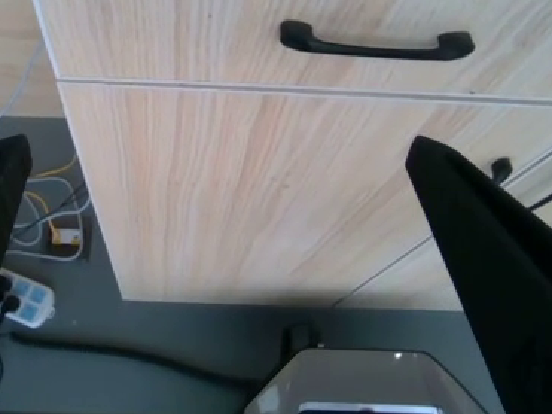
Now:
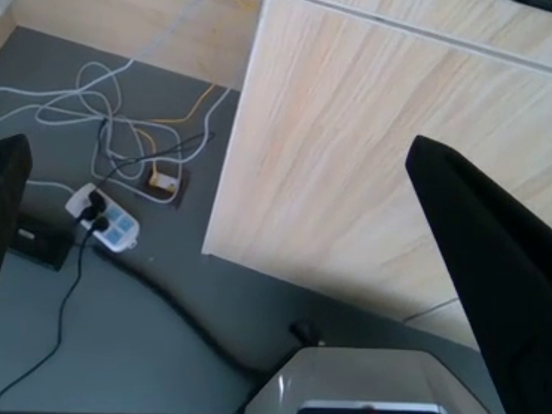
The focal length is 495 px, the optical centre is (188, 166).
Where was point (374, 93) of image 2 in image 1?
[211, 145]
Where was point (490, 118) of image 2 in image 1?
[330, 142]
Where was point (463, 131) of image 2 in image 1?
[312, 157]
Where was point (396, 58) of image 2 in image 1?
[217, 113]
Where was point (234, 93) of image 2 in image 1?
hidden
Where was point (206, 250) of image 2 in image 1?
[126, 297]
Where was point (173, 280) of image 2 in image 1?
[102, 338]
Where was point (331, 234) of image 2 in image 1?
[234, 260]
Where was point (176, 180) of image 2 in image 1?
[79, 232]
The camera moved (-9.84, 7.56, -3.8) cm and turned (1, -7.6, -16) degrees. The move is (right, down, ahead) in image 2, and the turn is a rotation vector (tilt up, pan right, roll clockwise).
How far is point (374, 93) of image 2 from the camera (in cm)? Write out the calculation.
Same point in image 1: (211, 145)
Lens distortion: small
Corrected for the turn = (211, 145) rotated by (-1, 7.6, 16) degrees = (281, 170)
Shift in x = 281 - 374 = -93 px
Pixels from centre = 281 - 188 = 93 px
Depth = (focal length · move right - pixels from centre · move ahead) / shift = (495 · (-9.84) - 93 · (-3.8)) / (-93) = (-4870.8 - (-353.4)) / (-93) = -4517.4 / (-93) = 48.6 cm
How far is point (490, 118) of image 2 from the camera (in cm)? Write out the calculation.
Same point in image 1: (330, 142)
Lens distortion: small
Corrected for the turn = (330, 142) rotated by (-1, 7.6, 16) degrees = (403, 201)
Shift in x = 403 - 490 = -87 px
Pixels from centre = 403 - 188 = 215 px
Depth = (focal length · move right - pixels from centre · move ahead) / shift = (495 · (-9.84) - 215 · (-3.8)) / (-87) = (-4870.8 - (-817)) / (-87) = -4053.8 / (-87) = 46.6 cm
